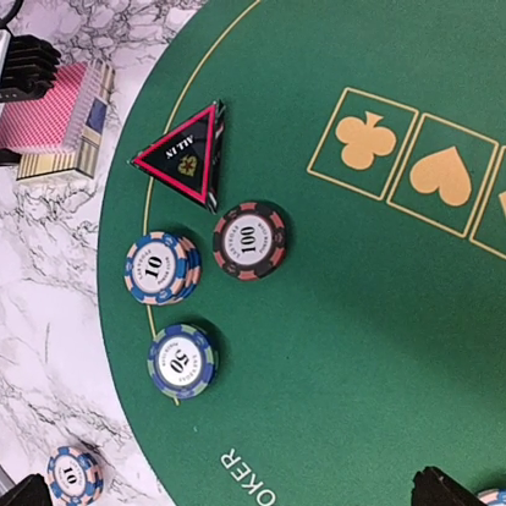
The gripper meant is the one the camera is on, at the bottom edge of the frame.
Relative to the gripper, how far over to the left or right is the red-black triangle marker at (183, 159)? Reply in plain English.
Seen from the wrist camera, the red-black triangle marker at (183, 159) is offset from the fingertips by 2.6cm to the left.
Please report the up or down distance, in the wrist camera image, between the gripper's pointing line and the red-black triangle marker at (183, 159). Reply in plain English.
Aligning the fingers with the red-black triangle marker at (183, 159), as seen in the wrist camera, takes a vertical move of 5.3cm up.
